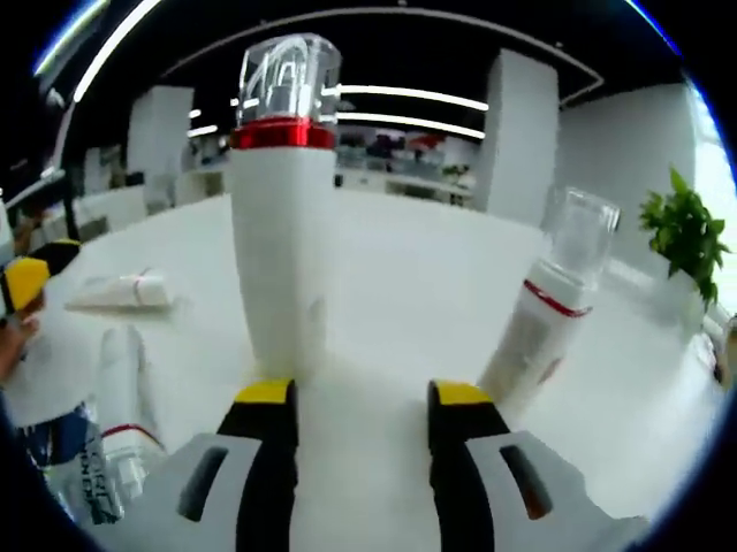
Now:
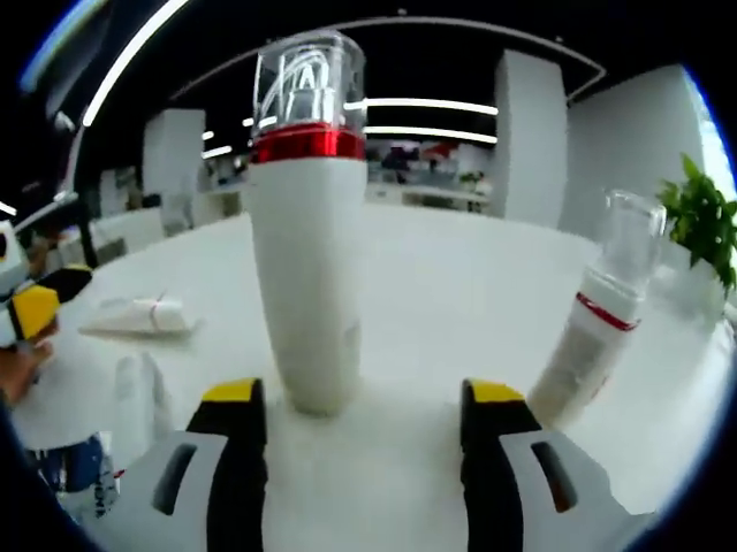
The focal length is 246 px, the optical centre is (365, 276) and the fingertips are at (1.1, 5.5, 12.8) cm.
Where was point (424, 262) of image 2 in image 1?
[399, 250]
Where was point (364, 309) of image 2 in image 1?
[337, 292]
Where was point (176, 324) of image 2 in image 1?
[159, 299]
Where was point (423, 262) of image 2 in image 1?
[398, 249]
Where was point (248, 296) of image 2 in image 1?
[227, 274]
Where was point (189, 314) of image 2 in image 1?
[170, 290]
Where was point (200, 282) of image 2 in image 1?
[182, 260]
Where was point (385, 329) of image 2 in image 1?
[356, 310]
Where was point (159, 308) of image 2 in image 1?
[142, 283]
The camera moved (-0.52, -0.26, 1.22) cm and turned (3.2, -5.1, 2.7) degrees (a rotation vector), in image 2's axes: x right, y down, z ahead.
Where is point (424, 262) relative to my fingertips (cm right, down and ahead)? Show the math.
Match in image 1: (399, 250)
Lens distortion: small
With the camera's turn undone = (399, 250) rotated by (-3.2, 5.1, -2.7) degrees = (420, 261)
Parallax in x = 420 - 424 = -4 px, too small to triangulate
Estimated depth ~ 32.9 cm
Right of the camera ~ 8.1 cm
Down from the camera ~ -1.9 cm
Offset = (right, down, depth) - fingertips = (8.1, -1.9, 32.9) - (1.1, 5.5, 12.8) = (7.0, -7.4, 20.1) cm
Is that point where the fingertips would close? no
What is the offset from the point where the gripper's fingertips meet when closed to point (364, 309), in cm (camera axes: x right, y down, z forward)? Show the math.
Match in image 1: (337, 292)
Lens distortion: small
With the camera's turn undone = (337, 292) rotated by (-3.2, 5.1, -2.7) degrees = (360, 307)
Parallax in x = 360 - 364 = -4 px, too small to triangulate
Estimated depth ~ 21.2 cm
Right of the camera = (x - centre x) * depth / focal length = (364 - 365) * 21.2 / 246 = -0.1 cm
Down from the camera = (y - centre y) * depth / focal length = (309 - 276) * 21.2 / 246 = 2.8 cm
Offset = (right, down, depth) - fingertips = (-0.1, 2.8, 21.2) - (1.1, 5.5, 12.8) = (-1.2, -2.7, 8.4) cm
Is that point where the fingertips would close? no
